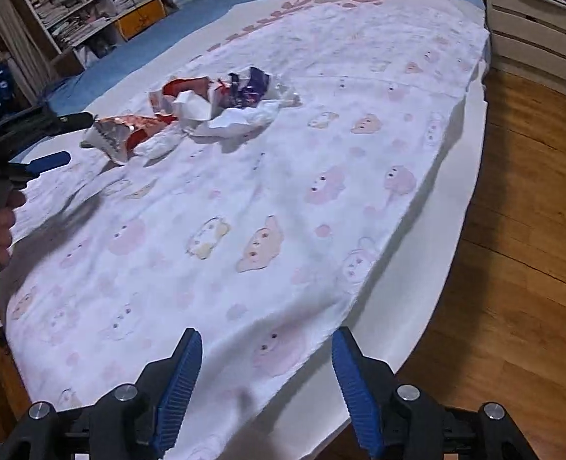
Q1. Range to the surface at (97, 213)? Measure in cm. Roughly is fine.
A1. 25cm

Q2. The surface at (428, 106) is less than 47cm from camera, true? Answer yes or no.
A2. yes

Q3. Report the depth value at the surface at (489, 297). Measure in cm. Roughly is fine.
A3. 60cm

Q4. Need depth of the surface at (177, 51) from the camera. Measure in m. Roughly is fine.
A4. 0.74m

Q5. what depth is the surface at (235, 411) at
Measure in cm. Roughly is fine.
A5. 14cm

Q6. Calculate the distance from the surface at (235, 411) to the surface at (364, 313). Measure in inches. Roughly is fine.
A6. 4in

